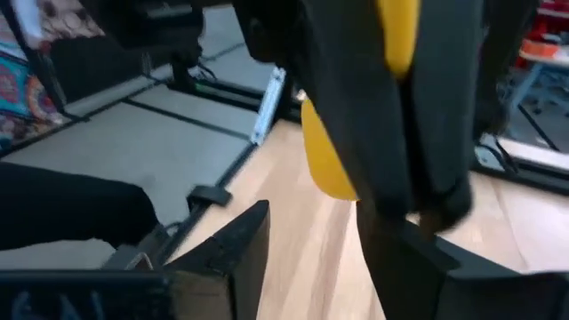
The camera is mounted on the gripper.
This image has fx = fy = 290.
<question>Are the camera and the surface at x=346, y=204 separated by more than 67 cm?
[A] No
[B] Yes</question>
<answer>[A] No</answer>
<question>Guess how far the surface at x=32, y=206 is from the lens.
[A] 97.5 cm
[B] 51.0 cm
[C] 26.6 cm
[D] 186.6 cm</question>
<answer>[B] 51.0 cm</answer>
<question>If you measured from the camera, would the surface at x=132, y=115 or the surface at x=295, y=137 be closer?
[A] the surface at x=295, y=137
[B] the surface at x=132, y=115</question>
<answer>[A] the surface at x=295, y=137</answer>
